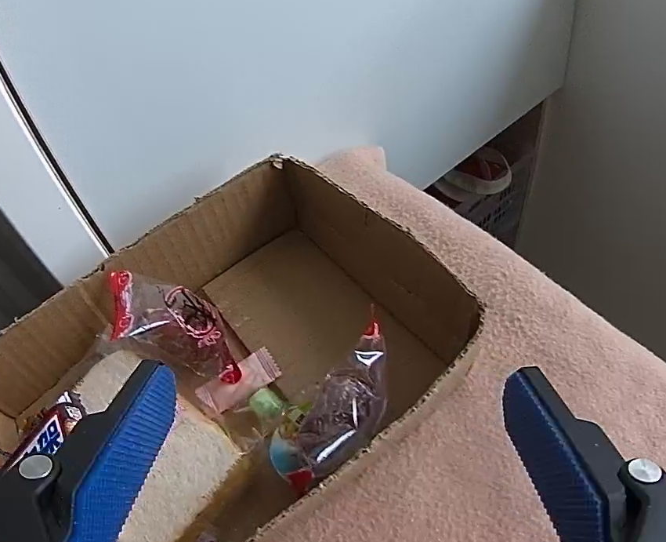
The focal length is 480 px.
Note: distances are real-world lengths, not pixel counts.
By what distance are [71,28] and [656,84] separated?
62.7 cm

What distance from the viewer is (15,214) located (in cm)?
23.1

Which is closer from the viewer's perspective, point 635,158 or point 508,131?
point 635,158

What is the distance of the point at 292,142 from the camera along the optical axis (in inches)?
14.01

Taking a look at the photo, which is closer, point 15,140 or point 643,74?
point 15,140

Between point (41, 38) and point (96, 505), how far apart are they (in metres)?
0.225

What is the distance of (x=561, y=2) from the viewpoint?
19.06 inches

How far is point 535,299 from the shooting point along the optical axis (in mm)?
270

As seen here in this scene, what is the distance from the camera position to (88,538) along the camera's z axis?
0.066m

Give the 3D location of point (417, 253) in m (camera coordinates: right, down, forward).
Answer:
(0.041, -0.008, 0.234)

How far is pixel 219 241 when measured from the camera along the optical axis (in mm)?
293

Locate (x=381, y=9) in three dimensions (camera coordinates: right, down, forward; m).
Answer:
(0.037, -0.200, 0.330)

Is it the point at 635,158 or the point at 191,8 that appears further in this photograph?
the point at 635,158

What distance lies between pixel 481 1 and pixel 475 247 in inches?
10.53

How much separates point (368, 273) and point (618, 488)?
0.218 m

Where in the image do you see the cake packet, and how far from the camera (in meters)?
[175, 329], 0.235 meters

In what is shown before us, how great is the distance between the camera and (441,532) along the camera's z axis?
203 mm

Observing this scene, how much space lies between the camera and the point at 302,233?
32.2cm
